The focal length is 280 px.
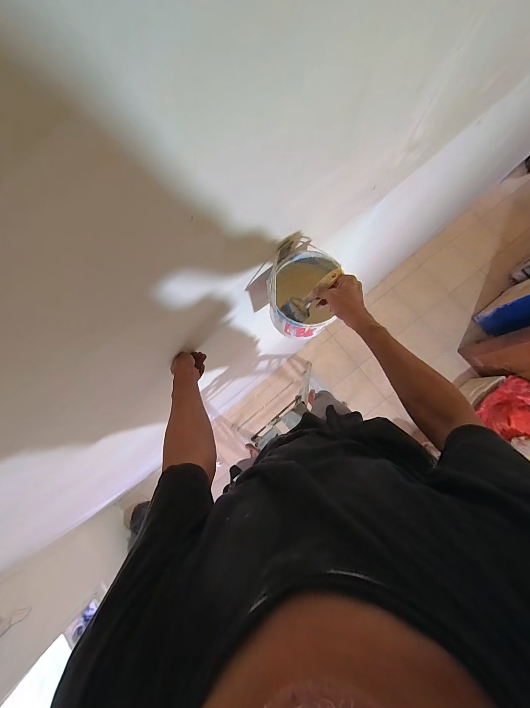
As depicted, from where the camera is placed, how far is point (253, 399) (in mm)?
2723

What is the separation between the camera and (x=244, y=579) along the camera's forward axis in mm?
234

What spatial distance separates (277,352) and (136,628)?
170.5cm

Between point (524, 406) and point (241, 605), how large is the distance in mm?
2418

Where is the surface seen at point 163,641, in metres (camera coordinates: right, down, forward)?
(-0.075, 0.212, 0.205)

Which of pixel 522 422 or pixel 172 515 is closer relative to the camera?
pixel 172 515

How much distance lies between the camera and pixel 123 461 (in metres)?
1.85

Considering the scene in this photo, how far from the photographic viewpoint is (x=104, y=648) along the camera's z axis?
209 millimetres

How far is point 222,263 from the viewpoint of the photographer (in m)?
0.50

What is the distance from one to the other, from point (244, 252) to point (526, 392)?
2.41 metres

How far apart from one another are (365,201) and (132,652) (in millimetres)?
851

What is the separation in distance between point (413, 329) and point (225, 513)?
2550 mm

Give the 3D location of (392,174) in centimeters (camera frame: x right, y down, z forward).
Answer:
(30.8, -43.1, 66.9)

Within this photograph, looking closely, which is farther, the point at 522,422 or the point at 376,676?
the point at 522,422

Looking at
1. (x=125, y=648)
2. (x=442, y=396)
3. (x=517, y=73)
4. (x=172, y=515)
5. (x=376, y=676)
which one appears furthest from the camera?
(x=517, y=73)

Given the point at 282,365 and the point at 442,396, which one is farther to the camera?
the point at 282,365

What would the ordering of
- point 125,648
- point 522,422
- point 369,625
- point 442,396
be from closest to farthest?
point 369,625
point 125,648
point 442,396
point 522,422

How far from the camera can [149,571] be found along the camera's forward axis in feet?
0.88

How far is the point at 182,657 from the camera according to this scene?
194 mm

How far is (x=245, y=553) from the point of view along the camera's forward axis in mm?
260

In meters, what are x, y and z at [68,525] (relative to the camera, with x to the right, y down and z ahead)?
(-1.094, 0.954, 1.546)

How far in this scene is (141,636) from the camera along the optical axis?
21.2 cm

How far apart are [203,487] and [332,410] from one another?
1.160ft
